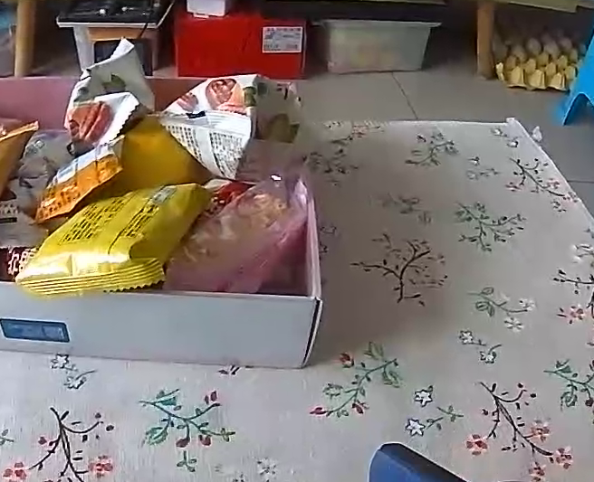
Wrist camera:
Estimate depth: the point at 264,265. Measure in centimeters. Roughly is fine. 31 cm
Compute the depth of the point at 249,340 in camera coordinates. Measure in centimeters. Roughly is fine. 29 cm
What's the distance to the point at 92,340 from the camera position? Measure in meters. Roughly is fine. 0.29 m
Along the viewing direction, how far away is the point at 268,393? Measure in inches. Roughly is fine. 12 in
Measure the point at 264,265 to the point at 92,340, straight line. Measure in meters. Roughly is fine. 0.09 m
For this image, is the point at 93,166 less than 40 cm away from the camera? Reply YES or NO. YES
